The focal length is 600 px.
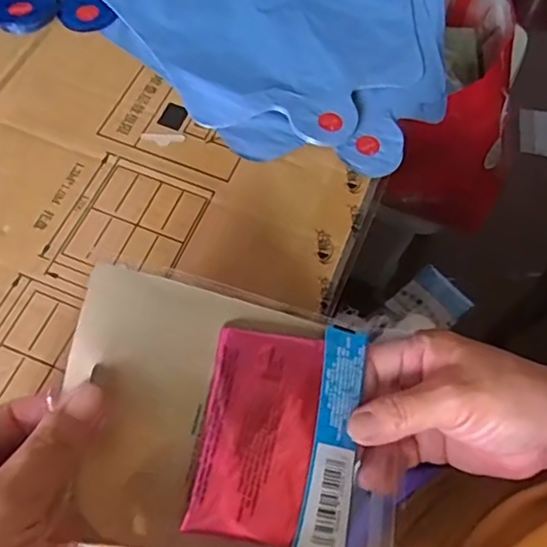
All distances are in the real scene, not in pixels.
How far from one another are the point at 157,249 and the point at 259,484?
13.9 centimetres

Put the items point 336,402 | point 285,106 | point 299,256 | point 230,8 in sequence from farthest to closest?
point 230,8 → point 285,106 → point 299,256 → point 336,402

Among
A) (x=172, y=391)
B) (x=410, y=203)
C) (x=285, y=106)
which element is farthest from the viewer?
(x=410, y=203)

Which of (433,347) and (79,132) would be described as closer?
(433,347)

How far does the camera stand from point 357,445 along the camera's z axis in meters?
0.309

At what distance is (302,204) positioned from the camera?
35.6 cm

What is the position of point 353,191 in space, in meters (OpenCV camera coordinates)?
(0.049, -0.051, 0.361)

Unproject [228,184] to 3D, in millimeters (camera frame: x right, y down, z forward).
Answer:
(-27, -54, 359)

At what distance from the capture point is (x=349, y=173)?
1.197 ft

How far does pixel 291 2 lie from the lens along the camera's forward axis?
42.0cm

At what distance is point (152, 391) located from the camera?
0.269 m

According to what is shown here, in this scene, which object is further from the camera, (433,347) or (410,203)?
(410,203)

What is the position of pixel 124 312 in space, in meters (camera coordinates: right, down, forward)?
(-0.065, 0.017, 0.267)

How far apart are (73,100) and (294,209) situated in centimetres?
16.2

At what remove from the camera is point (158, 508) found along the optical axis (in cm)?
27.0

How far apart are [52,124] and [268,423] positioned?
0.230 meters

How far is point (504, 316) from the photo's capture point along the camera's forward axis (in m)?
1.189

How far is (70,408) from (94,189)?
0.511 feet

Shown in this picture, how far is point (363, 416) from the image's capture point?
0.308 m

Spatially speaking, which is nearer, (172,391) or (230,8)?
(172,391)

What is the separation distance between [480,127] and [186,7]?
1.244ft

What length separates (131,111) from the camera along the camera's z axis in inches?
14.95

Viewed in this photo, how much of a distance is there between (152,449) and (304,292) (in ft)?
0.380
